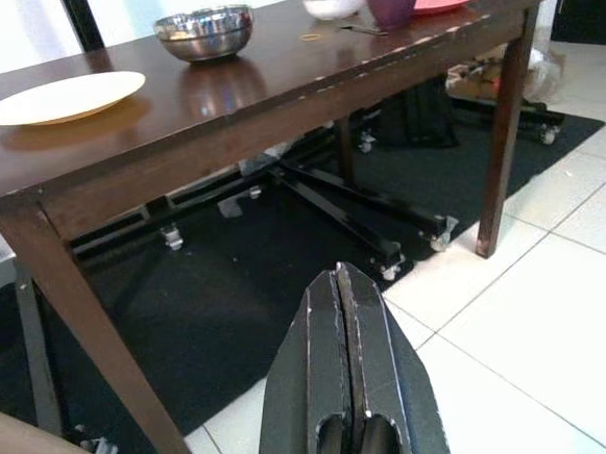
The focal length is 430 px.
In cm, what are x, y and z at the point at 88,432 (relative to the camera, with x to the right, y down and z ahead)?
(-44.2, 42.4, 86.9)

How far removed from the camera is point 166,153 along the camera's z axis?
46.8 centimetres

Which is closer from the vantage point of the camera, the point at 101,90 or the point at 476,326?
the point at 101,90

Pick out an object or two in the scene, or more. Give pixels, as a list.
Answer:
- dark wooden table [228, 97]

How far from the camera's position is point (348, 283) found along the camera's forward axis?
0.297 ft

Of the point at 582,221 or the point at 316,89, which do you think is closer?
the point at 316,89

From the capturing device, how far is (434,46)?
0.65 m

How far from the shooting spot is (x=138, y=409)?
1.918 ft

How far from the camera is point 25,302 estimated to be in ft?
3.55

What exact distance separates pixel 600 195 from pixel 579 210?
0.12 meters

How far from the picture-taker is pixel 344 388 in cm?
7.0

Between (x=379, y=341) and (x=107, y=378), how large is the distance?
549 millimetres

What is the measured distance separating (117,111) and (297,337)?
552 mm

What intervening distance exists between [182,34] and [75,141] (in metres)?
0.27

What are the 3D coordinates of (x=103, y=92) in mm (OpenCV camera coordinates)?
(-291, -198, 616)

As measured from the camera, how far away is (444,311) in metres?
1.05

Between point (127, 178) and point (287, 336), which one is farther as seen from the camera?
point (127, 178)

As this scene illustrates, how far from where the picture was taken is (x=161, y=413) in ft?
2.01
